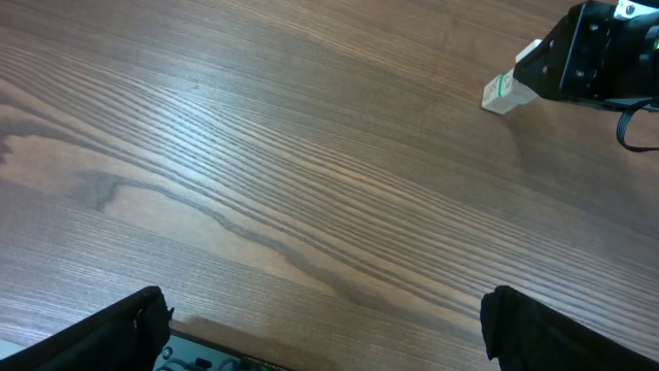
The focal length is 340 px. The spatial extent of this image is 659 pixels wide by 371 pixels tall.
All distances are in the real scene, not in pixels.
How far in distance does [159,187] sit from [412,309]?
0.307 metres

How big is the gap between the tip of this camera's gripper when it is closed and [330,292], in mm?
277

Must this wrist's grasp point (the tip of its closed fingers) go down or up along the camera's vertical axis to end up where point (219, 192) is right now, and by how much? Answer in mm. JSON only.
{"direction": "up", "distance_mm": 27}

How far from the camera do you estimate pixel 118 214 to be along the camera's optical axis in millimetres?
356

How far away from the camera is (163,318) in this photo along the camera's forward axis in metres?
0.096

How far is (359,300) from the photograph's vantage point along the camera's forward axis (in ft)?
1.184

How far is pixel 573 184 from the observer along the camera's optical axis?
40.3 centimetres

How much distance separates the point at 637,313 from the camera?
383 millimetres

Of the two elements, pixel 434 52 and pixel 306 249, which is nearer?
pixel 306 249

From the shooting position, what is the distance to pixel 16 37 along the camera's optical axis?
1.234 ft

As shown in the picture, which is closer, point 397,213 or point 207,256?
point 207,256

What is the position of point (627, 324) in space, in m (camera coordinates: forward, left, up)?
(0.380, -0.340, -0.158)

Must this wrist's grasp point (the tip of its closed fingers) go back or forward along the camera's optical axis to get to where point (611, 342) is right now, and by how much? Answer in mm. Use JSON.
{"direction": "back", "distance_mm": 32}

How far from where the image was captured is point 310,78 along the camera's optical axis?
0.396 metres

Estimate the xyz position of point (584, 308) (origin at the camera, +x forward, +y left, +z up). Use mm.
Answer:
(379, -290, -140)

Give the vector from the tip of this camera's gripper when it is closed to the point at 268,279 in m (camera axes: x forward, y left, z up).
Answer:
(0.262, 0.066, -0.066)

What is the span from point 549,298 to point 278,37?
438 millimetres

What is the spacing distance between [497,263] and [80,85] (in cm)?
51.4

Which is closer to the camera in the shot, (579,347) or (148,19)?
(579,347)

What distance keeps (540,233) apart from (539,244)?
1.3cm

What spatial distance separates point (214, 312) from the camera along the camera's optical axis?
0.348 metres

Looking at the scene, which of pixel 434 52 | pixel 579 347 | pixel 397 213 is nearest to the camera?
pixel 579 347

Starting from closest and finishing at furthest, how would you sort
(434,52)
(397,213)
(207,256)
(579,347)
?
(579,347) → (207,256) → (397,213) → (434,52)

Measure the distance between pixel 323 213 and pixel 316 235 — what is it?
0.025 m

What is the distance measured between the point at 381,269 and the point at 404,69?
0.787 ft

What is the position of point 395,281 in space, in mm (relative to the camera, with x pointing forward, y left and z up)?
(367, -71, -105)

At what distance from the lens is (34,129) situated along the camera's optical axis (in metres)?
0.363
